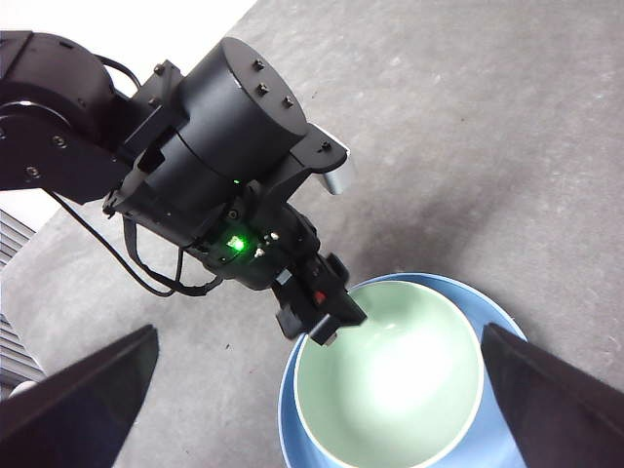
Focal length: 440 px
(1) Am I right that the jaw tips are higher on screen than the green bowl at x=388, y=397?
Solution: Yes
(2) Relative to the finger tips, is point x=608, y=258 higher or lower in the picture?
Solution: Higher
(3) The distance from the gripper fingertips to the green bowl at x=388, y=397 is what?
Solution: 25.4cm
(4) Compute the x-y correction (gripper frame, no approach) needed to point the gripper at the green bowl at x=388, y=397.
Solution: Right: 5.4cm and down: 17.7cm
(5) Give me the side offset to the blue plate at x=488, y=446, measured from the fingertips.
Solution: Right: 11.7cm
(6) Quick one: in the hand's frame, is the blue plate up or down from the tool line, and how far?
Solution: Down: 17.7cm
